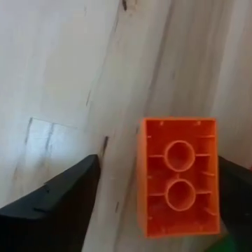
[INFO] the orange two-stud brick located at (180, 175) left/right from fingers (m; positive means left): -0.008
